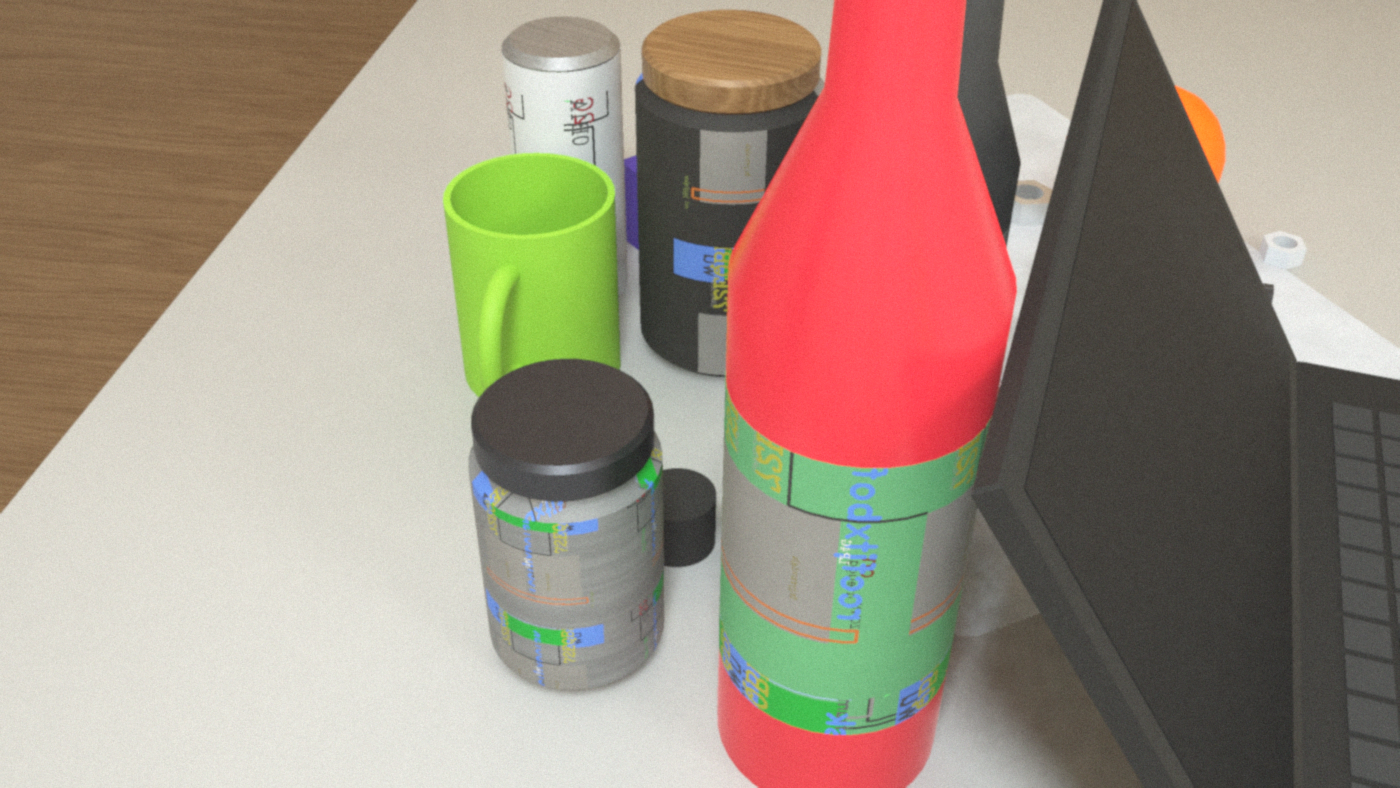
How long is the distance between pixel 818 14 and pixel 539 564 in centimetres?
63.0

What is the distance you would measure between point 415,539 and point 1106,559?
29.4 cm

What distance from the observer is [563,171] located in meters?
0.604

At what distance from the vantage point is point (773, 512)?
372mm

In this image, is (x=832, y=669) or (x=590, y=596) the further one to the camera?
(x=590, y=596)

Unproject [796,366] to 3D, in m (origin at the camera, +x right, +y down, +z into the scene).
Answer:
(0.024, -0.007, 0.338)

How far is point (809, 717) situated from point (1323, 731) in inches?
7.15

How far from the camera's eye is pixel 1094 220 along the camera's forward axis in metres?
0.416

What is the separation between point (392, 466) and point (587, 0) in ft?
1.679

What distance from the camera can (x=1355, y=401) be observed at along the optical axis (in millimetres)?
596

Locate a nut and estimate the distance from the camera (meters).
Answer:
(1030, 203), 0.726 meters

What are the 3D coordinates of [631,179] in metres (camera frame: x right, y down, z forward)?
(-0.035, -0.110, 0.689)

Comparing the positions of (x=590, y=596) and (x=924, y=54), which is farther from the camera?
(x=590, y=596)

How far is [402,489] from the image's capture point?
0.564m

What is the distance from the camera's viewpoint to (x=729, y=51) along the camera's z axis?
21.83 inches

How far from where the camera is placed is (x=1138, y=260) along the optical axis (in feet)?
1.458

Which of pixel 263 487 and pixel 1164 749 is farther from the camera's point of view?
pixel 263 487

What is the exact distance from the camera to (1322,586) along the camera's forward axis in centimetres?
50.8
